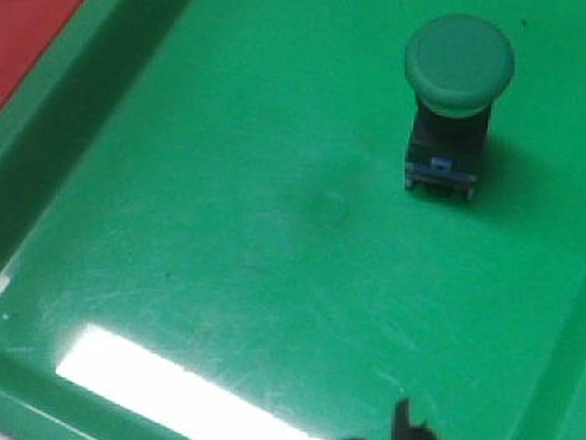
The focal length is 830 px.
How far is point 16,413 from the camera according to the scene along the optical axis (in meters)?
0.300

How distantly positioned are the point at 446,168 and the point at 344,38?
9.5cm

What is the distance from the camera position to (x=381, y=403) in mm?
313

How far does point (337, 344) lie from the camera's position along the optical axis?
32.5 centimetres

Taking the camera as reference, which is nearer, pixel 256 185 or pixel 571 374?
pixel 571 374

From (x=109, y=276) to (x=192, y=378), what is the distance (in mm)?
56

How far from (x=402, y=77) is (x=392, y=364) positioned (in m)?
0.134

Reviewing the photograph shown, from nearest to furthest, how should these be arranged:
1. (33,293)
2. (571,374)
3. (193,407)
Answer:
(571,374)
(193,407)
(33,293)

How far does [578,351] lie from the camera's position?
0.293m

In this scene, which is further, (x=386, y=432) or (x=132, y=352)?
(x=132, y=352)

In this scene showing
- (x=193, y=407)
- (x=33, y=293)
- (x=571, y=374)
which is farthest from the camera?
(x=33, y=293)

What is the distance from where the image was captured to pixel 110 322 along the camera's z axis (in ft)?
1.108

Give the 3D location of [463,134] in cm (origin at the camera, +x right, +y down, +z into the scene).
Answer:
(6.4, -3.2, 31.1)

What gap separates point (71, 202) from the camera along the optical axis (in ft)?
1.187

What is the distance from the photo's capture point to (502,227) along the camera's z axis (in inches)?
13.40

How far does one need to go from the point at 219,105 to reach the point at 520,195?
0.450ft

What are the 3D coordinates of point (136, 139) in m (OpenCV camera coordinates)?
(-0.067, -0.034, 0.372)

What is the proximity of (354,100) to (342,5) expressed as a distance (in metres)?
0.051

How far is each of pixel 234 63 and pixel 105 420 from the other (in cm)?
16.7

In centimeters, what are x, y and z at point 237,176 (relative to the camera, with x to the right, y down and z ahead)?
(-2.3, -1.8, 36.1)

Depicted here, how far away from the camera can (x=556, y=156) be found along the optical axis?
352 millimetres

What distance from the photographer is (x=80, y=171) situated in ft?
1.207

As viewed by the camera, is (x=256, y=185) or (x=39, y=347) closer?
(x=39, y=347)
